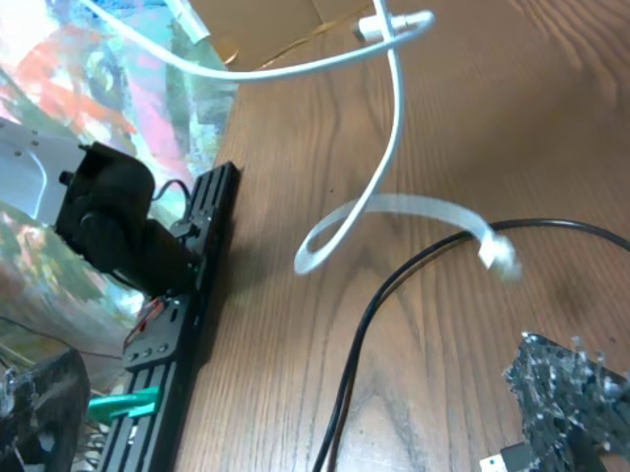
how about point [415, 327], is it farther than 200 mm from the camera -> Yes
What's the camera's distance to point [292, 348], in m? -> Somewhere near 0.340 m.
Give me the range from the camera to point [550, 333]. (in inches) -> Estimated at 9.9 in.
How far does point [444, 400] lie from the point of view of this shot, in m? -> 0.256 m or so.
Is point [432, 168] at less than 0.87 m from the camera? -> Yes
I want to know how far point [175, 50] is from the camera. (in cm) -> Approximately 84.1 cm.
